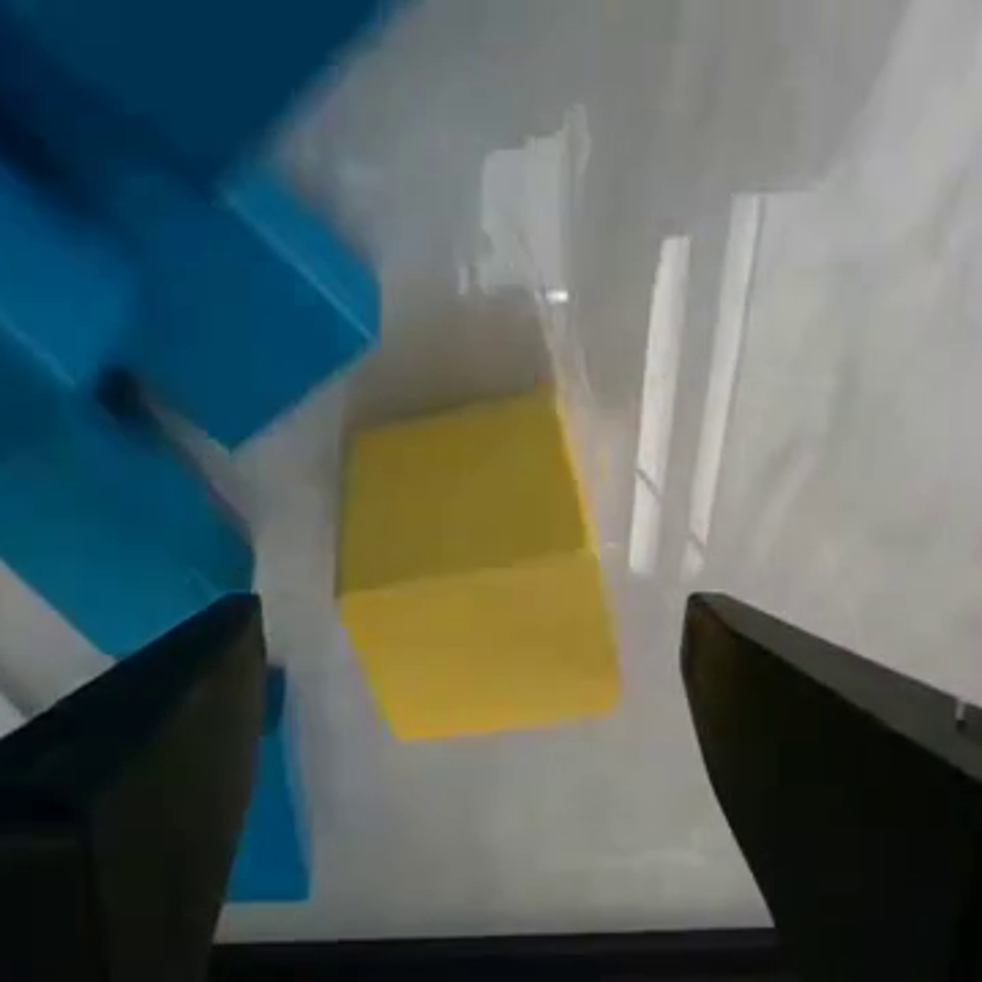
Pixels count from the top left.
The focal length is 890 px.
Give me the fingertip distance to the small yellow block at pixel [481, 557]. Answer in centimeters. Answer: Approximately 1.4 cm.
